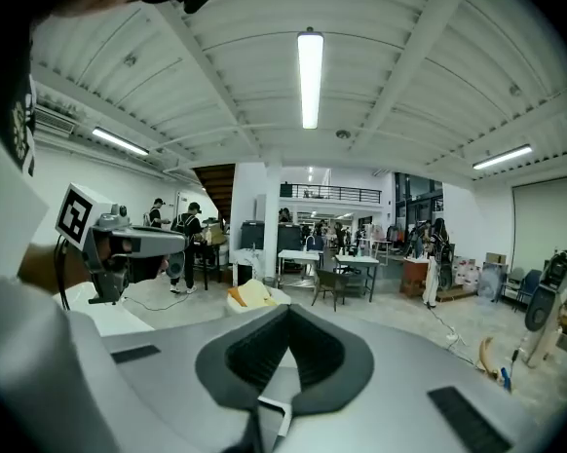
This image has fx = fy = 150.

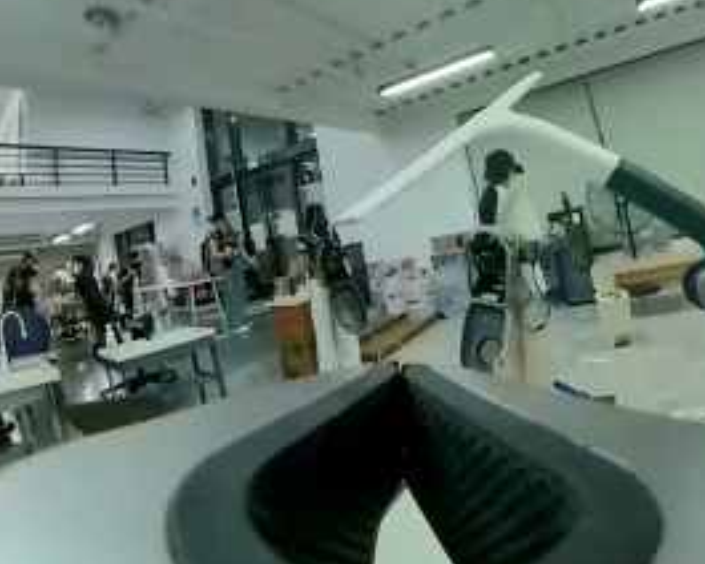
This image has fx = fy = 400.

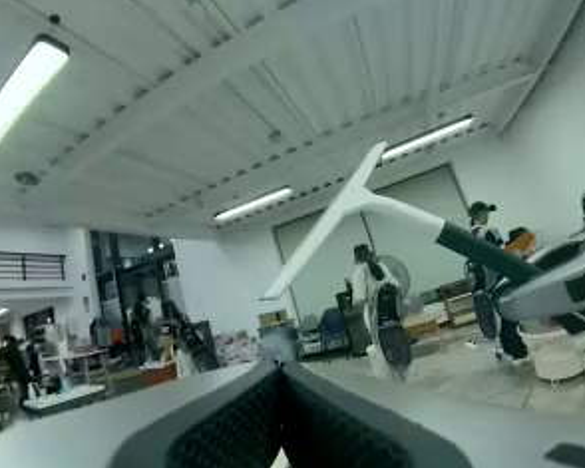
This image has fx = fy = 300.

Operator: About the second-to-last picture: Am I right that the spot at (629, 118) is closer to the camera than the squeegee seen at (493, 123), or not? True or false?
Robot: False
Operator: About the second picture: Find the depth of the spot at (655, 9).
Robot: 2.87 m
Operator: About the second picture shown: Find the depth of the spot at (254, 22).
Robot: 2.51 m
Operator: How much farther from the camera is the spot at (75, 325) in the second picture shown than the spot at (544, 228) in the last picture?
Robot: 1.53 m
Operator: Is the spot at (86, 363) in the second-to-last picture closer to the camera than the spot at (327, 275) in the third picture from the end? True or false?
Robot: False
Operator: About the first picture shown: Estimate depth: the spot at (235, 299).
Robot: 1.79 m
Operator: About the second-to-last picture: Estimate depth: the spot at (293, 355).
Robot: 3.85 m
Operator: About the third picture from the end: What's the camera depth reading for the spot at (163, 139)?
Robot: 2.25 m
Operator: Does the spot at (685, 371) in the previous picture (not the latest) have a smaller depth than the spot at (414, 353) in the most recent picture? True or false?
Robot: True
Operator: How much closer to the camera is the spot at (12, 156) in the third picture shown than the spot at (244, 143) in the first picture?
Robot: 0.76 m
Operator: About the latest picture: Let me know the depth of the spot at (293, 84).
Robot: 2.41 m
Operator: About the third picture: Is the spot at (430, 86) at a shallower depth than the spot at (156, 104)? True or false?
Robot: False
